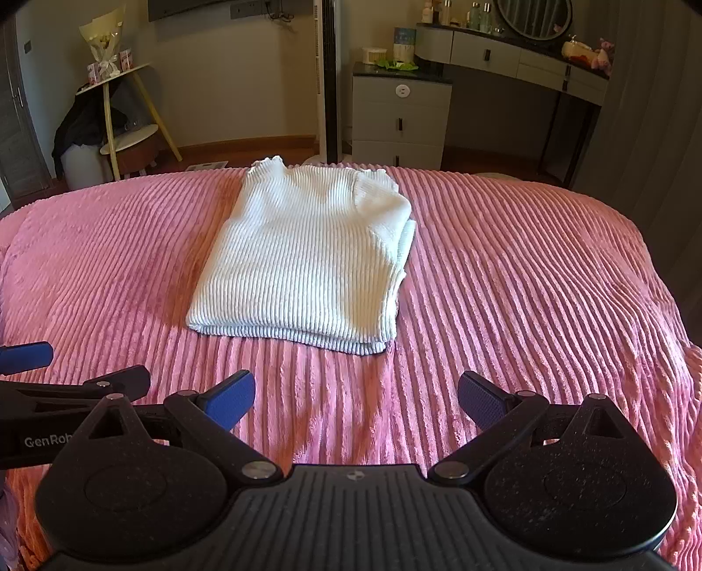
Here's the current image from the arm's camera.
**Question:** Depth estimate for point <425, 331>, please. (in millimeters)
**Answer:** The depth is 304 millimeters.

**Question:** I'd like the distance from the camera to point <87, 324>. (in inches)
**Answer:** It's about 11.3 inches away.

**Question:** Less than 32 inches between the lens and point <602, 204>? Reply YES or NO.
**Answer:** YES.

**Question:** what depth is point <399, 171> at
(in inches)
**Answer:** Somewhere near 19.8 inches.

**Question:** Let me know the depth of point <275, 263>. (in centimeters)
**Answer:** Roughly 29.7 centimeters from the viewpoint.

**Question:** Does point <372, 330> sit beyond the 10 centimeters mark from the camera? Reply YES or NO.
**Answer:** YES.

